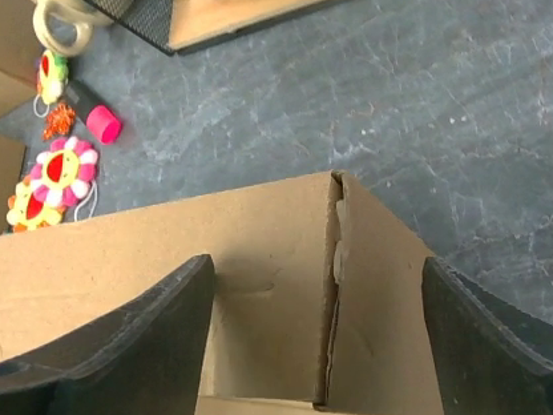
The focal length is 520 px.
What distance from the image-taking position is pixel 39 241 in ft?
0.692

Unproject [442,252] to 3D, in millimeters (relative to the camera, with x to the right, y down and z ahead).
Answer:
(97, 26, 296)

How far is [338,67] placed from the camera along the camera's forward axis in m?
0.369

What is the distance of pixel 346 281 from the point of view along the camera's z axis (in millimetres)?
139

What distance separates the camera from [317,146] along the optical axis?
0.365 meters

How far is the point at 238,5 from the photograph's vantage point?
423mm

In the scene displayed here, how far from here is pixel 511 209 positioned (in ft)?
0.911

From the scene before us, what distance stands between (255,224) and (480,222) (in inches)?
7.18

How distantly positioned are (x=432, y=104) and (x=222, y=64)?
7.68 inches

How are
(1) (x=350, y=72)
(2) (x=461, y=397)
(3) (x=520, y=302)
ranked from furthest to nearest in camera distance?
1. (1) (x=350, y=72)
2. (3) (x=520, y=302)
3. (2) (x=461, y=397)

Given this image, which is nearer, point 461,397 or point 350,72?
point 461,397

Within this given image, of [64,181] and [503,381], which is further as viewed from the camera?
[64,181]

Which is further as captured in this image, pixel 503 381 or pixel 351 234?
pixel 351 234

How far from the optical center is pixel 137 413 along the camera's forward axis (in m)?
0.092

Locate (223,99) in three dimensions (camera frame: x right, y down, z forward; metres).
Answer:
(-0.042, -0.089, 0.431)

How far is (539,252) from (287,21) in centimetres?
25.8

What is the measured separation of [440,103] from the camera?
316 mm

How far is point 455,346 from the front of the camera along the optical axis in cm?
11.3

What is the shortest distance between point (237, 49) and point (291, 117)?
0.092m

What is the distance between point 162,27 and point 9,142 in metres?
0.219

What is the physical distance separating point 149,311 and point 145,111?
0.408 m

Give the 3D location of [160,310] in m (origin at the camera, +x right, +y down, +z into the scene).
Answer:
(-0.023, 0.021, 0.107)

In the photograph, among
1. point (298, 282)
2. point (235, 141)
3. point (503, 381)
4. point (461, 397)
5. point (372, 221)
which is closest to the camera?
point (503, 381)
